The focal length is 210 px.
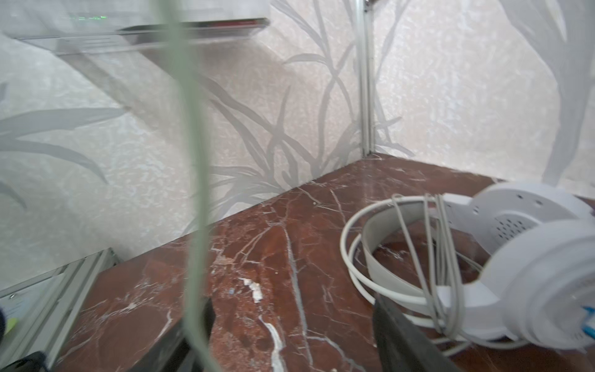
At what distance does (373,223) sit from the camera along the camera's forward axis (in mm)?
292

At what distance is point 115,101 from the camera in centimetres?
39.4

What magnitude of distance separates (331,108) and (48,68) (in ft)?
1.906

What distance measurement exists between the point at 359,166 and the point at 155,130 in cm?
48.7

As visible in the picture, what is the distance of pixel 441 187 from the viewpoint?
1.330 ft

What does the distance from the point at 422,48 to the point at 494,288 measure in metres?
0.499

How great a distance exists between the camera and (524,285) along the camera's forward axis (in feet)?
0.473

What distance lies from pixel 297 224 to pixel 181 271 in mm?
209

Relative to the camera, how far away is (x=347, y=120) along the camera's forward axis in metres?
0.641

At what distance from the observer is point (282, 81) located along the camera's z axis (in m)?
0.525

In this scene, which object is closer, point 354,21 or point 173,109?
point 173,109

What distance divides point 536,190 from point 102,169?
0.637m

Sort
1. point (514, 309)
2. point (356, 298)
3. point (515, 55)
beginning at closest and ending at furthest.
point (514, 309) < point (356, 298) < point (515, 55)

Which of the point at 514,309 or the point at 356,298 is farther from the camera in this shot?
the point at 356,298

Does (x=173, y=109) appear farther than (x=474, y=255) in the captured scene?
Yes

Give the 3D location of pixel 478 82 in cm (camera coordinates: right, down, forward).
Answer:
(36.6, -19.1, 40.4)

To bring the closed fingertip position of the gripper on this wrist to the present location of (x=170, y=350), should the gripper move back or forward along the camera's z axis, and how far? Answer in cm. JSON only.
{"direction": "back", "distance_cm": 3.0}

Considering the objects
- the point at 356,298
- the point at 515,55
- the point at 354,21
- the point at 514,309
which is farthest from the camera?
the point at 354,21

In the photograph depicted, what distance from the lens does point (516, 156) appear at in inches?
15.39

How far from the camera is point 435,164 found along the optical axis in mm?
524

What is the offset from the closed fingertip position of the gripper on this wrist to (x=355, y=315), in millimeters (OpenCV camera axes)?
(72, 80, 133)

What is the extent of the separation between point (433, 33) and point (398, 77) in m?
0.106

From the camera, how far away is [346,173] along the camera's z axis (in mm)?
543

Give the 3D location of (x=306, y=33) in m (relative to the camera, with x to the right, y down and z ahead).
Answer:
(0.041, -0.356, 0.516)

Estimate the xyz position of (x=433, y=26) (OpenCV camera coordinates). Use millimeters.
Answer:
(301, -316, 438)

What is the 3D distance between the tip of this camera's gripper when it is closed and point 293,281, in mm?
199

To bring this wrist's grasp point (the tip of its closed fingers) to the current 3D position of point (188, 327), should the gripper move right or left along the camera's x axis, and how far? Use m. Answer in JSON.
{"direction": "left", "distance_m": 0.035}
